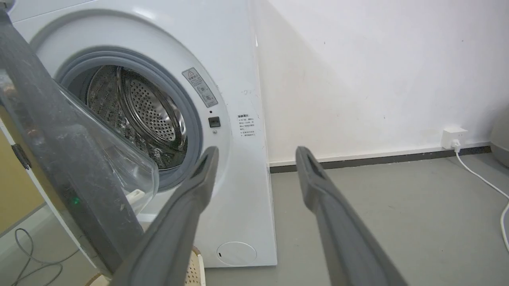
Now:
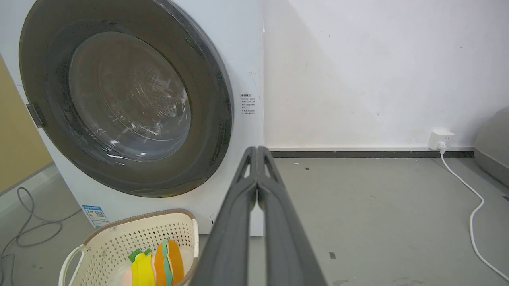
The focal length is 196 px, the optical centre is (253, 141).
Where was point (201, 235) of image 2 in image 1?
[208, 269]
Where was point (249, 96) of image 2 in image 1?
[247, 116]
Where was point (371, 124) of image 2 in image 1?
[378, 128]
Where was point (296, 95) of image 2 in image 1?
[296, 106]
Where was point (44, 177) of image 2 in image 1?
[45, 213]
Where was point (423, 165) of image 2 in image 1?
[439, 166]
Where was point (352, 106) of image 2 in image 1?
[356, 112]
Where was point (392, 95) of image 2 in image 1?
[397, 96]
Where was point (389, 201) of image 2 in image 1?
[409, 210]
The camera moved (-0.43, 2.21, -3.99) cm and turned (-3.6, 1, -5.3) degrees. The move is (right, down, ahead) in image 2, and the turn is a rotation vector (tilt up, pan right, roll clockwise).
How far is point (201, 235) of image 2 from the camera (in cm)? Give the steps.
Match in image 1: (208, 269)
Lens distortion: small
Without the rotation = (208, 269) rotated by (3.6, -1, 5.3) degrees = (195, 248)
Shift in y = 248 - 235 = 13 px
Pixels from centre = 248 - 141 = 107 px
Depth = (focal length * move down - pixels from centre * move ahead) / shift = (196 * 2.21 - 107 * (-3.99)) / 13 = (433.16 - (-426.93)) / 13 = 860.09 / 13 = 66.2 cm
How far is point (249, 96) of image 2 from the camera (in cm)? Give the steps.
Match in image 1: (247, 116)
Lens distortion: small
Without the rotation = (247, 116) rotated by (3.6, -1, 5.3) degrees = (246, 103)
Shift in y = 103 - 96 = 7 px, too small to triangulate
Depth: about 41.6 cm
